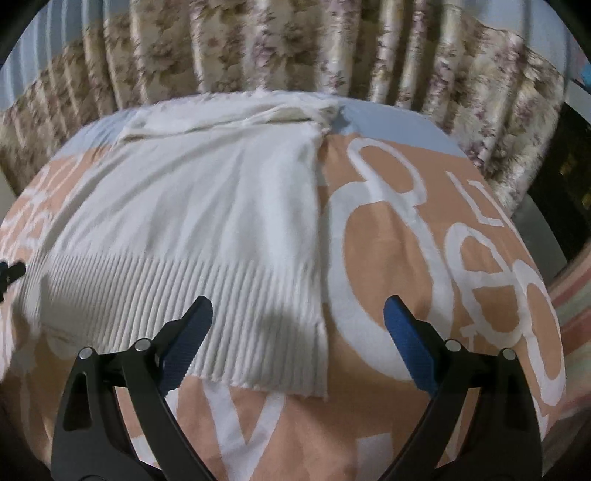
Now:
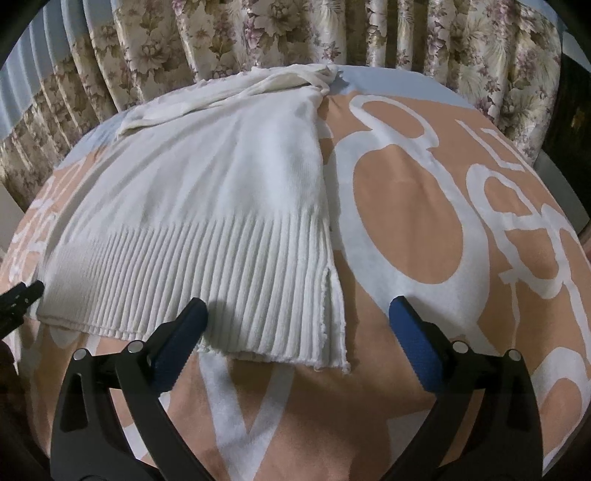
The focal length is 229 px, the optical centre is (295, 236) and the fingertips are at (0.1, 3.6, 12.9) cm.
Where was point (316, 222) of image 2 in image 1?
[309, 277]
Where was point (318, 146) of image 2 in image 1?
[315, 197]
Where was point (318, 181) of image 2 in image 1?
[314, 236]
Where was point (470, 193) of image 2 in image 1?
[446, 252]
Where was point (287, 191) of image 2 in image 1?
[286, 246]
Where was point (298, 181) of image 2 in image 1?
[296, 236]
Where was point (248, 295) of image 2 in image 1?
[249, 336]
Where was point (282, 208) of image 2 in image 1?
[280, 262]
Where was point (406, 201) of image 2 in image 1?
[387, 259]
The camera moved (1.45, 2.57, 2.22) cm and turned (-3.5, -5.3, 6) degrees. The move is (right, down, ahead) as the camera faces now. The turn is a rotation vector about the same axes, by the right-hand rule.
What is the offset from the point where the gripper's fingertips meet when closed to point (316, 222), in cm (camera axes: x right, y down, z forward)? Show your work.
Same point in image 1: (309, 277)
Lens distortion: small
Without the rotation = (309, 277) rotated by (3.5, 5.3, -6) degrees = (334, 260)
Disparity in y = 260 - 222 = 38 px
Pixels from centre = 260 - 236 = 24 px
Depth = (focal length · move down - pixels from centre · move ahead) / disparity = (229 · 2.57 - 24 · 2.22) / 38 = (588.53 - 53.28) / 38 = 535.25 / 38 = 14.1 cm
Right of the camera = (x - centre x) · depth / focal length = (316 - 295) · 14.1 / 229 = 1.3 cm
Down from the camera = (y - centre y) · depth / focal length = (222 - 236) · 14.1 / 229 = -0.9 cm
From the fingertips = (right, down, depth) - fingertips = (1.3, -0.9, 14.1) - (0.1, 3.6, 12.9) = (1.2, -4.5, 1.2) cm
Between the fingers? no
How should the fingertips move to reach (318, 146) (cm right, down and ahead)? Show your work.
Same point in image 1: (315, 197)
Lens distortion: too large to triangulate
Depth ≈ 18.1 cm
Right of the camera ≈ 1.9 cm
Down from the camera ≈ -7.6 cm
From the fingertips = (right, down, depth) - fingertips = (1.9, -7.6, 18.1) - (0.1, 3.6, 12.9) = (1.8, -11.2, 5.2) cm
Between the fingers? no
